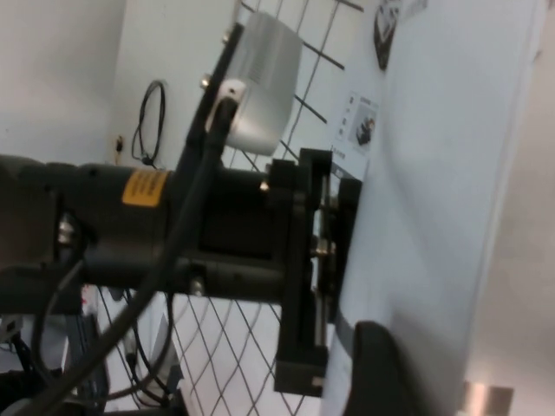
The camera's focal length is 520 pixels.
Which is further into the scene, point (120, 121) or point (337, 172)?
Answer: Point (120, 121)
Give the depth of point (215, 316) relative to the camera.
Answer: 0.534 meters
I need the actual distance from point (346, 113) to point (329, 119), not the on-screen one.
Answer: 0.022 meters
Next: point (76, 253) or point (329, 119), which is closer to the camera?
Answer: Point (76, 253)
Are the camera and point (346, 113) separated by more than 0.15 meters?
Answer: Yes
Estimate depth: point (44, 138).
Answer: 1.207 meters
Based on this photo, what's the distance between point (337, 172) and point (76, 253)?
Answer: 0.202 meters
